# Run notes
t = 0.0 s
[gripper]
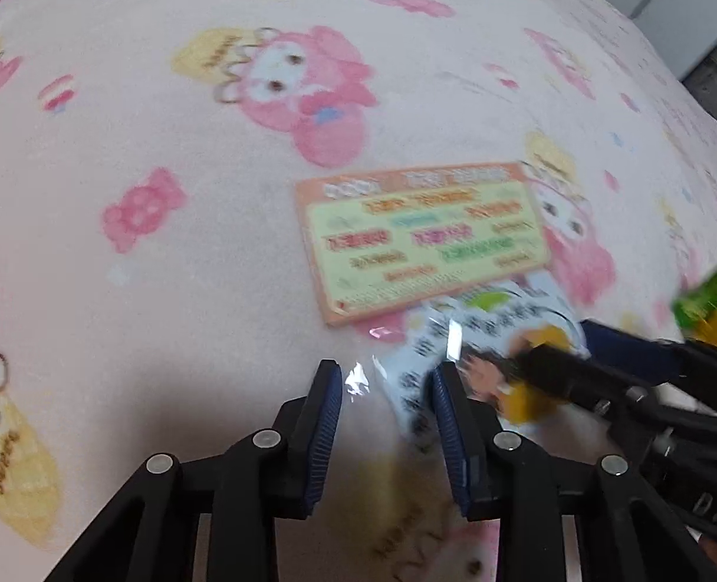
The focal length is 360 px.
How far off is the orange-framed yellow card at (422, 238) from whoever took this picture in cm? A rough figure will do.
13 cm
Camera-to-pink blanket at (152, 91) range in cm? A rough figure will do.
12 cm
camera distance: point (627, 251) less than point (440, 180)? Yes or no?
No
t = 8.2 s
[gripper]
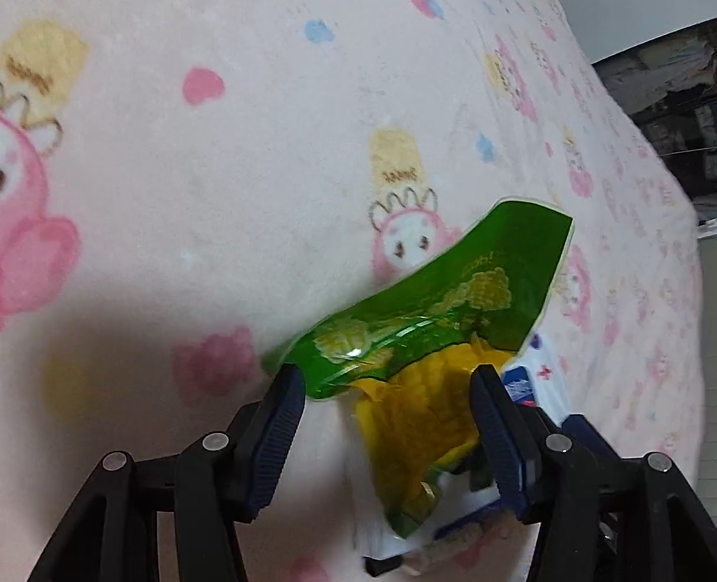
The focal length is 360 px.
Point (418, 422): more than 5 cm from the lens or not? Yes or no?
Yes
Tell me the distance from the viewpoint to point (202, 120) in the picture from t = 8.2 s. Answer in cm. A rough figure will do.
11 cm
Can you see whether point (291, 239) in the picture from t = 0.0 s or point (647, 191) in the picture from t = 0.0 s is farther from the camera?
Point (647, 191) in the picture from t = 0.0 s
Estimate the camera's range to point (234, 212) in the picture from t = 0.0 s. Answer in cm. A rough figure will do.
11 cm
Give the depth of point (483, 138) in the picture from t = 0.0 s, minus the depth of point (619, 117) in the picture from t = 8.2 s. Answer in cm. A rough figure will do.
-56 cm
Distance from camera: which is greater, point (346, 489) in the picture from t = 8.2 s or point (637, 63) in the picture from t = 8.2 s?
Point (637, 63) in the picture from t = 8.2 s
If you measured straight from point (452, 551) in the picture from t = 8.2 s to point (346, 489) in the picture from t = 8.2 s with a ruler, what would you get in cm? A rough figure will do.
8 cm
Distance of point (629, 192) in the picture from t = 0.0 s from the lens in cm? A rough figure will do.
21 cm
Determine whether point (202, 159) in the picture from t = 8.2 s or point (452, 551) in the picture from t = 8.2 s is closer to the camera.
Point (202, 159) in the picture from t = 8.2 s
